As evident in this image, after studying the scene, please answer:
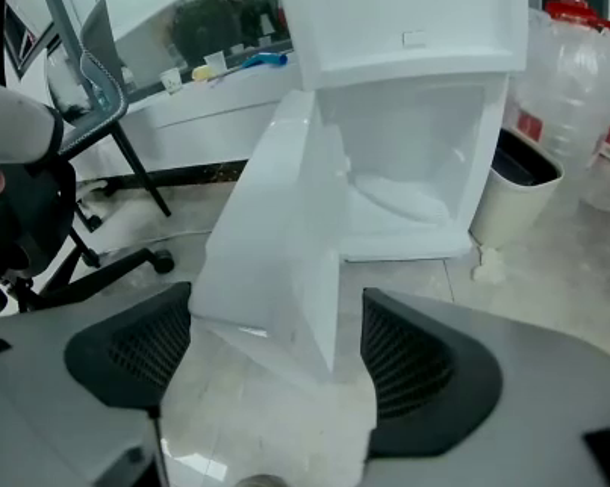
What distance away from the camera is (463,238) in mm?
455

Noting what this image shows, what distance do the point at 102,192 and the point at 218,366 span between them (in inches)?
49.15

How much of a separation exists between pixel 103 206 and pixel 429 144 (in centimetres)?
140.9

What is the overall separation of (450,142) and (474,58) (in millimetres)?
209

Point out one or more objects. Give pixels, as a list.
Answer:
- pale waste bin (521, 188)
- cabinet door (280, 226)

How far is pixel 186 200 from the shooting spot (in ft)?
2.652

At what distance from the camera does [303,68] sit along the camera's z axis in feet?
0.701

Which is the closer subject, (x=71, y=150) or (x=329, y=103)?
(x=329, y=103)

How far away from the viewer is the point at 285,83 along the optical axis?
0.518 metres

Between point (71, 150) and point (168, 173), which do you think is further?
point (168, 173)

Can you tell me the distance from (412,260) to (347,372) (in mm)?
264

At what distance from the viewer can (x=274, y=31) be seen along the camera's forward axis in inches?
37.73

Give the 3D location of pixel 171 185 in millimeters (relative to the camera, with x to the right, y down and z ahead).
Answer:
(-605, -242, 900)

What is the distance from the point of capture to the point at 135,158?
59.5 cm

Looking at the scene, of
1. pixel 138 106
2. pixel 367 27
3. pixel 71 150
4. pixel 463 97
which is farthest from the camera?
pixel 138 106

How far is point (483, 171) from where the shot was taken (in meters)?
0.340

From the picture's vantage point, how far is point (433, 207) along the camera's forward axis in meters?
0.451

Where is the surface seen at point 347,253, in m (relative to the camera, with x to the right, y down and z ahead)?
(0.092, 0.023, 0.506)
